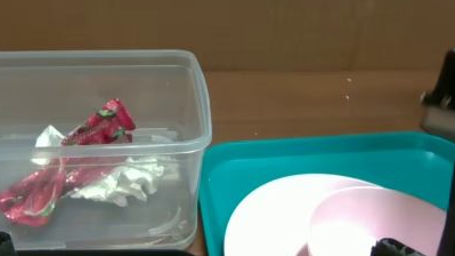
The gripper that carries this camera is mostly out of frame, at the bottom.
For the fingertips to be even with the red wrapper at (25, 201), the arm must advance 14.7 cm.
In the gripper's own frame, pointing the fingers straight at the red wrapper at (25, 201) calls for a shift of 12.4 cm left and 10.0 cm down.
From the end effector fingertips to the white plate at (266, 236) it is 21.6 cm.
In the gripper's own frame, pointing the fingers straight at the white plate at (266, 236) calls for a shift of 5.7 cm right and 13.9 cm down.
